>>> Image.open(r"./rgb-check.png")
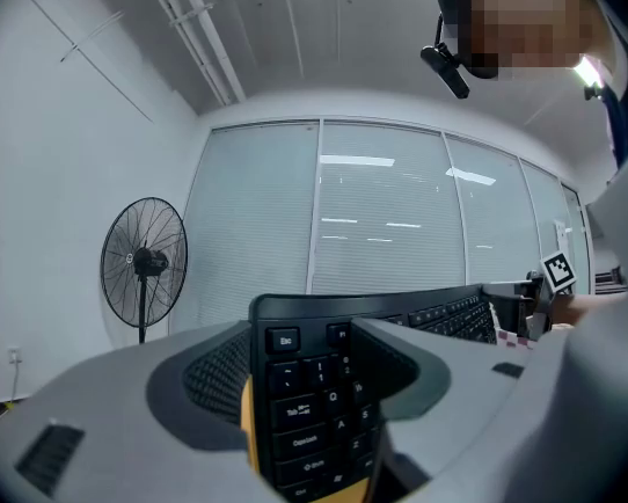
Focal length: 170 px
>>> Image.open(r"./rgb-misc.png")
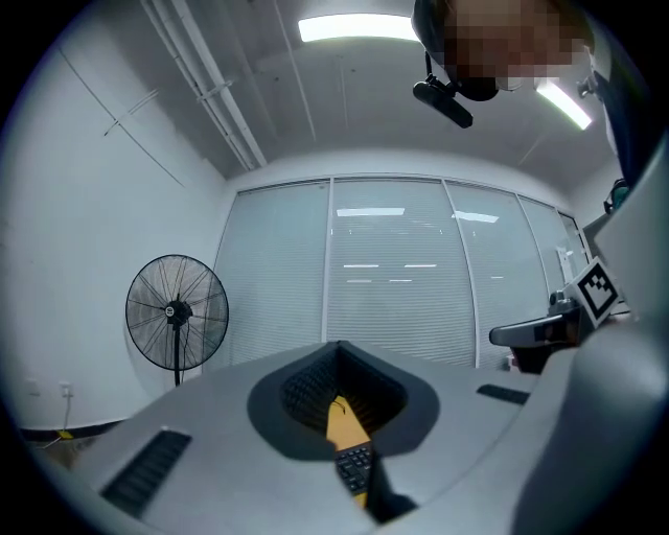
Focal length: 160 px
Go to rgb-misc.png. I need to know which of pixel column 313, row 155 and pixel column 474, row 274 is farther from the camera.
pixel column 313, row 155

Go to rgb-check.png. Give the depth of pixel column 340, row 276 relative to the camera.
approximately 102.3 cm

